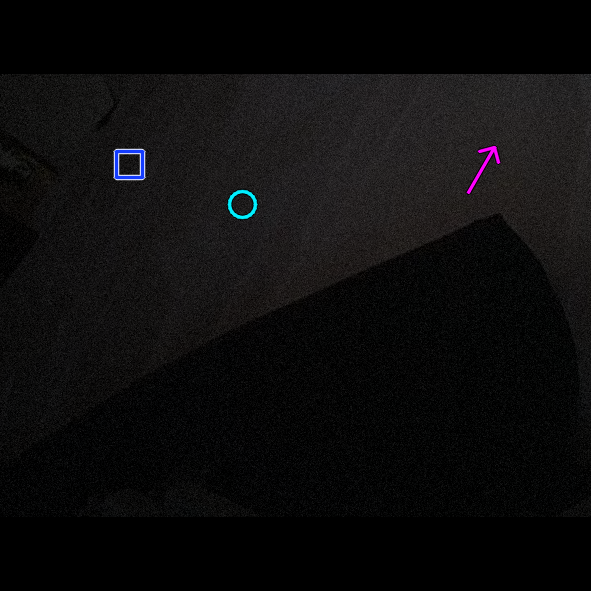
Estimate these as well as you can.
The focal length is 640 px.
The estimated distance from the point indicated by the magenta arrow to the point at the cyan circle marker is 8.1 inches.
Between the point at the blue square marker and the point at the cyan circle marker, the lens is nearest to the point at the cyan circle marker.
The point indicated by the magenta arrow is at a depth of 9.8 inches.
